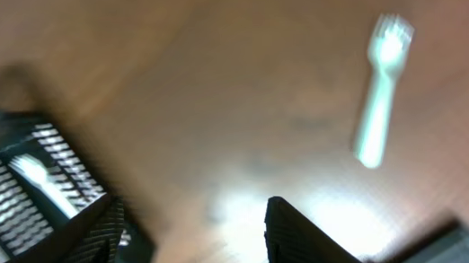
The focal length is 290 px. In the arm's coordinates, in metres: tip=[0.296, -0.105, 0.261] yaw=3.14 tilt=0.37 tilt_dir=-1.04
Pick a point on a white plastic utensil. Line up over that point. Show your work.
White plastic utensil: at (391, 37)
Spot straight below the gripper: (236, 115)
Gap right in the picture ~ 0.167 m
Gap up in the picture ~ 0.092 m
Picture right, in the arm's axes = (cos(yaw), sin(yaw)) = (cos(3.14), sin(3.14)) = (-1.000, 0.002)
Picture up, in the arm's axes = (-sin(yaw), cos(yaw)) = (-0.002, -1.000)
Move = gap right * picture right + gap up * picture up = 0.167 * (-1.000, 0.002) + 0.092 * (-0.002, -1.000) = (-0.167, -0.092) m
New position = tip + move = (0.296, -0.105) + (-0.167, -0.092) = (0.129, -0.197) m
Distance to move = sqrt((-0.167)**2 + (-0.092)**2) = 0.191 m
Lined up before the move (within 0.02 m)? 0.191 >= 0.02, so no
